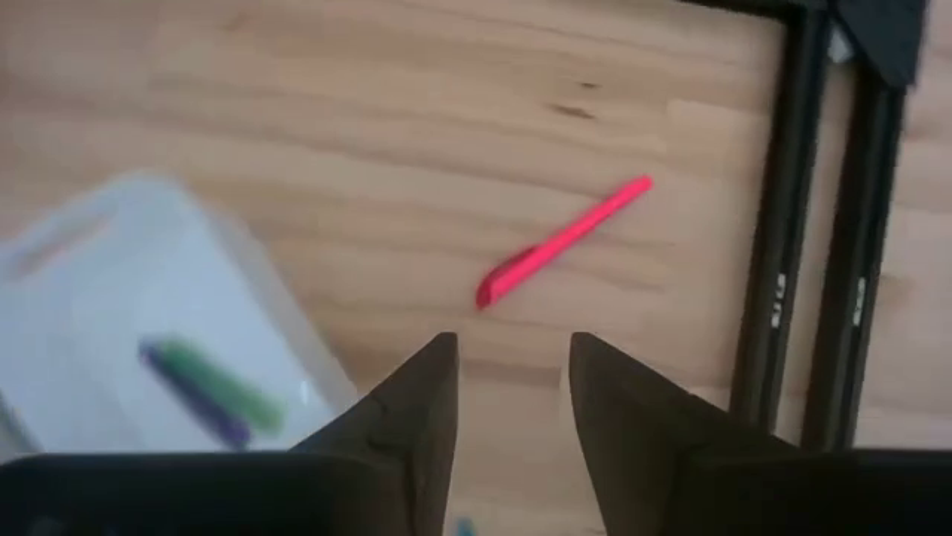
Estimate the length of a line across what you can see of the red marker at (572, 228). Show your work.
Physical size ≈ 13.8 cm
Edge pixels: (475, 300), (645, 175)
Apparent size = √((645 − 475)² + (300 − 175)²) = 211 px
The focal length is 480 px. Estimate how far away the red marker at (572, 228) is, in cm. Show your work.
Distance = focal length × physical size ÷ apparent size = 480 × 13.8 ÷ 211 = 31.4 cm
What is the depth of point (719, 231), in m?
0.32
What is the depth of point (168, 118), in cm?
29.6
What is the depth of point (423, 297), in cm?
30.8
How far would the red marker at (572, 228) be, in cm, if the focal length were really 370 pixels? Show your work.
Distance = focal length × physical size ÷ apparent size = 370 × 13.8 ÷ 211 = 24.2 cm
